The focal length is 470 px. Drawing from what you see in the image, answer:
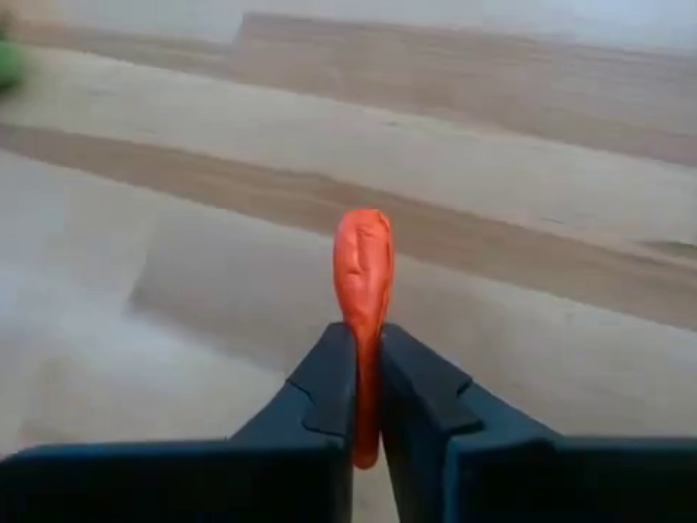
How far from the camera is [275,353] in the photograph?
141mm

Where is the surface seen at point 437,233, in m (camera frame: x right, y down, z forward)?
(0.026, -0.008, 0.140)

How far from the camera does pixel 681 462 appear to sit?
0.119 feet

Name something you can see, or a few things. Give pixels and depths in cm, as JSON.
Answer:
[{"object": "thin orange stick", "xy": [362, 276], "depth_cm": 10.6}]

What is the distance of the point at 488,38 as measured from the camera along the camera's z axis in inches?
5.90

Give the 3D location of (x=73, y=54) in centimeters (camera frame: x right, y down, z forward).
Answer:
(-10.5, -7.9, 17.4)

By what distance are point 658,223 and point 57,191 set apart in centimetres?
19.2

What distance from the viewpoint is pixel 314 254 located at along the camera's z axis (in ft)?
0.475

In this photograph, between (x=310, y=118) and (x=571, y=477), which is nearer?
(x=571, y=477)

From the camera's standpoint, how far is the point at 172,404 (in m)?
0.142

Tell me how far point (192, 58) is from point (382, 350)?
0.432 ft

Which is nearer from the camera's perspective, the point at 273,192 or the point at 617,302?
the point at 617,302

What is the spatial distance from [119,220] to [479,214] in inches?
4.64

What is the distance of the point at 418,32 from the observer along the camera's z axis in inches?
6.06

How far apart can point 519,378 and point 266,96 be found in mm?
118

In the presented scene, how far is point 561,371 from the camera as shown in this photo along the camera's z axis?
128 mm

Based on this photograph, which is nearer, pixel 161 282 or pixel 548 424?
pixel 548 424

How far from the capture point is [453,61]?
15.0 centimetres
